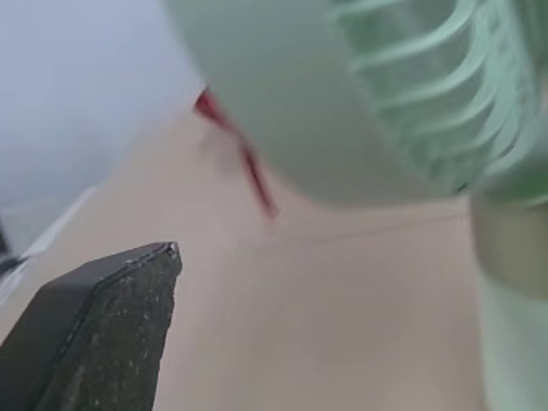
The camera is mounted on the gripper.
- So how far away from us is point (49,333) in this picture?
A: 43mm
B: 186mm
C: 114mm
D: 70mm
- D: 70mm
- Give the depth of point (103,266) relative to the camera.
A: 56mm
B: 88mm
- B: 88mm
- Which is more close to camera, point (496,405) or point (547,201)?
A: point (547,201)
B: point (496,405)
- A: point (547,201)
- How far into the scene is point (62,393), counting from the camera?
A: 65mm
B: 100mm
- A: 65mm
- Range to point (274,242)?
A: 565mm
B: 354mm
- B: 354mm
